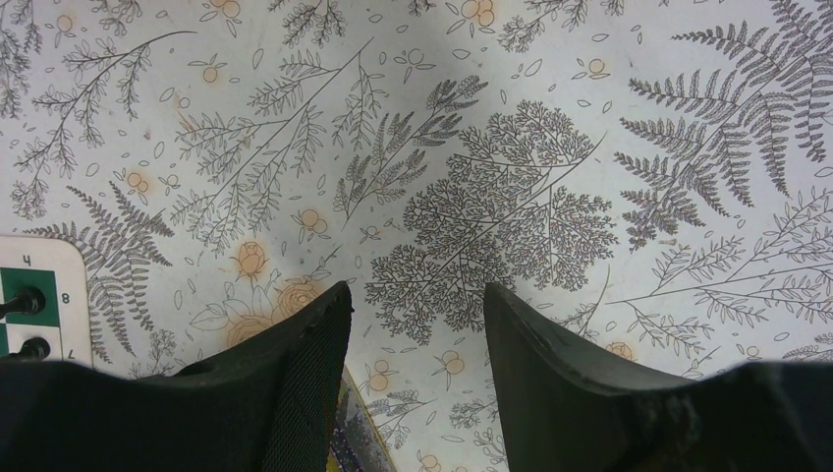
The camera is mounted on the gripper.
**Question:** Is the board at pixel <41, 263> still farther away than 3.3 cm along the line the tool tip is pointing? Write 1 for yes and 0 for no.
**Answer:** 1

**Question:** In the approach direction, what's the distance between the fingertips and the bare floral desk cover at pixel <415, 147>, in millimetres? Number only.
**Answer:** 108

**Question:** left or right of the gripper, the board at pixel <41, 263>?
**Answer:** left

